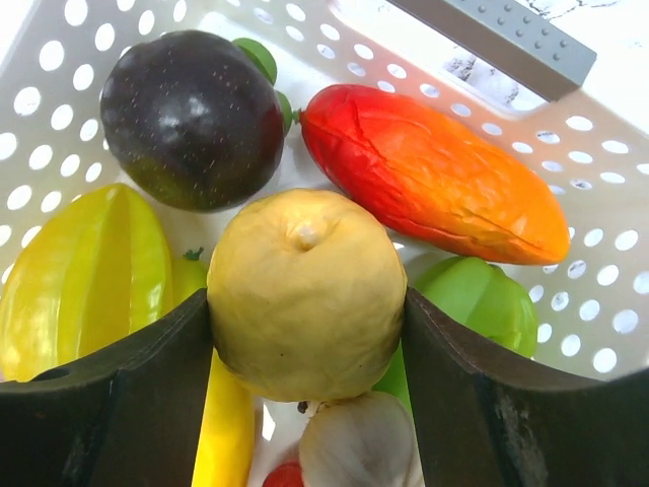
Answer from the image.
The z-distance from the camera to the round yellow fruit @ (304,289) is 110mm.
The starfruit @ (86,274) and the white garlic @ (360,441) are 109mm apart.
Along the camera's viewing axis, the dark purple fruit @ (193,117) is 122mm out.
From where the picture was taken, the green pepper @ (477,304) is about 151mm away.
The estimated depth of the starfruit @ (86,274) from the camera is 137mm.
